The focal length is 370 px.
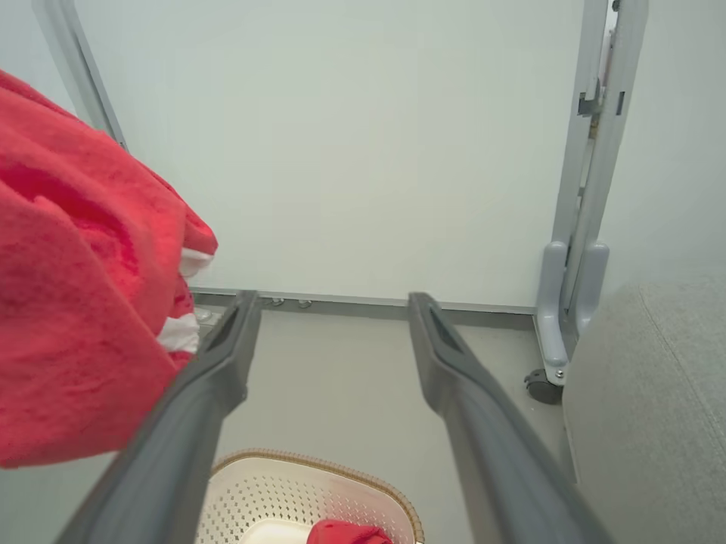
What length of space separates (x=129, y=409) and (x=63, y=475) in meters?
0.81

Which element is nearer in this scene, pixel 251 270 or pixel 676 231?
pixel 676 231

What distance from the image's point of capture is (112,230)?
0.412 feet

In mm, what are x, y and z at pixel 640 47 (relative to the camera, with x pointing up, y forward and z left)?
(334, 581, -413)

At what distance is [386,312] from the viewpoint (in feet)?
3.29

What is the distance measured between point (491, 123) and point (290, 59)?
38.7 centimetres

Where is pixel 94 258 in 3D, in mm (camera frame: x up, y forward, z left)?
(4, 109, 85)

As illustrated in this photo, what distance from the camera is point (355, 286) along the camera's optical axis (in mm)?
926

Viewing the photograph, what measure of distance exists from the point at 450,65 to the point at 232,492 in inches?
29.79

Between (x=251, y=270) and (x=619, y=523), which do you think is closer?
(x=619, y=523)

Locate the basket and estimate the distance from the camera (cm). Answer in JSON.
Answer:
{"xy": [321, 483], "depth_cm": 50.0}

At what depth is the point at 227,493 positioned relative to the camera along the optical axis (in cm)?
50.5

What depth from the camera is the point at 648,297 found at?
0.45 meters

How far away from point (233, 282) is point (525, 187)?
0.75 meters

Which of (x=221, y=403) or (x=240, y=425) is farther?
(x=240, y=425)

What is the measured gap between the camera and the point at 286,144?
77.5 cm

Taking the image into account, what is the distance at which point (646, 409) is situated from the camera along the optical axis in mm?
362

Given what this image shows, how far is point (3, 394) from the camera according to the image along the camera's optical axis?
9.8cm
